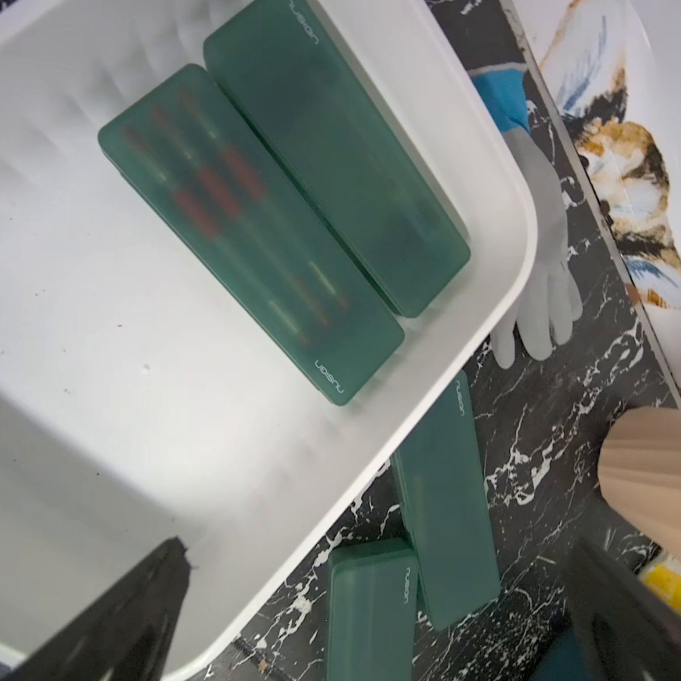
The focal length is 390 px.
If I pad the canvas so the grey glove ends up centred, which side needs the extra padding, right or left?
right
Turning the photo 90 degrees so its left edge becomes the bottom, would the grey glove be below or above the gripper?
above
